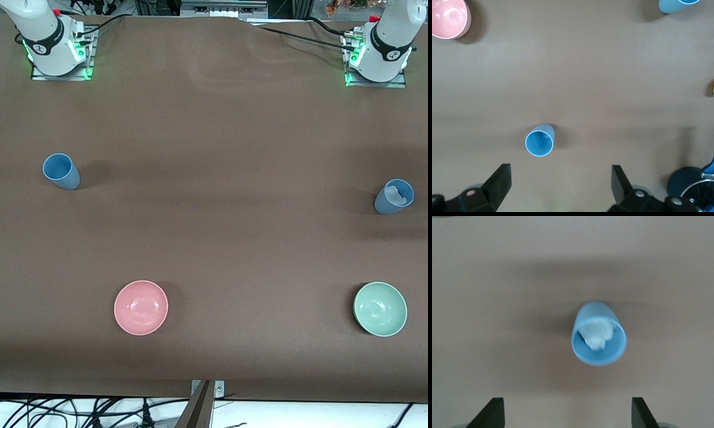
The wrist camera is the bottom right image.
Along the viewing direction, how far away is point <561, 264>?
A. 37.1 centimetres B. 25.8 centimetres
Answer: A
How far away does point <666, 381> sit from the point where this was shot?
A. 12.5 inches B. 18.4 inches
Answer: B
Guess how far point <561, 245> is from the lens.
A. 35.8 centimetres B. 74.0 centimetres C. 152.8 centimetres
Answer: A
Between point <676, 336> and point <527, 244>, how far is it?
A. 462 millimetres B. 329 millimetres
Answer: B
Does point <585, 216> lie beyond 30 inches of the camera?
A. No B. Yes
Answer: A
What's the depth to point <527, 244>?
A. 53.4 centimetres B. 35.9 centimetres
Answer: B
